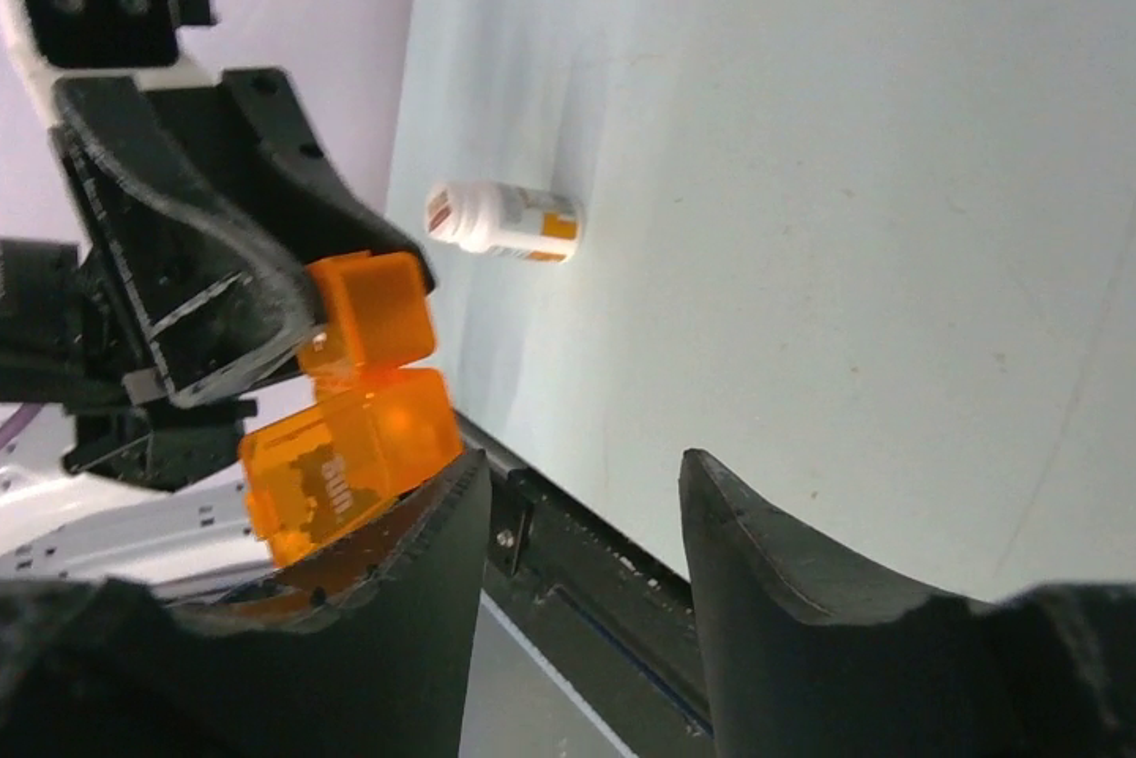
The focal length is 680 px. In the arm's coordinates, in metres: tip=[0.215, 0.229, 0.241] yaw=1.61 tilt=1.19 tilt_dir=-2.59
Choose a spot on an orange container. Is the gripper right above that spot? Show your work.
Orange container: pixel (343, 457)
Spot straight below the gripper: (988, 441)
Error right in the image ~ -0.047 m
Error up in the image ~ 0.000 m
Image right, in the arm's axes = (cos(yaw), sin(yaw)) = (cos(1.61), sin(1.61)) = (-0.039, 0.999)
Image up, in the arm's axes = (-sin(yaw), cos(yaw)) = (-0.999, -0.039)
Move = error right * image right + error up * image up = -0.047 * (-0.039, 0.999) + 0.000 * (-0.999, -0.039) = (0.002, -0.047) m
Goal = tip + move = (0.215, 0.229) + (0.002, -0.047) = (0.217, 0.182) m
Length of the move = sqrt(0.002**2 + (-0.047)**2) = 0.047 m
Lined up (within 0.02 m)? 0.047 >= 0.02, so no
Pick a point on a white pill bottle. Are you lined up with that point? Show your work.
White pill bottle: pixel (500, 220)
Spot straight below the gripper: (988, 441)
Error right in the image ~ -0.263 m
Error up in the image ~ 0.141 m
Image right, in the arm's axes = (cos(yaw), sin(yaw)) = (cos(1.61), sin(1.61)) = (-0.039, 0.999)
Image up, in the arm's axes = (-sin(yaw), cos(yaw)) = (-0.999, -0.039)
Move = error right * image right + error up * image up = -0.263 * (-0.039, 0.999) + 0.141 * (-0.999, -0.039) = (-0.131, -0.268) m
Goal = tip + move = (0.215, 0.229) + (-0.131, -0.268) = (0.084, -0.039) m
Length of the move = sqrt((-0.131)**2 + (-0.268)**2) = 0.298 m
Lined up (within 0.02 m)? 0.298 >= 0.02, so no
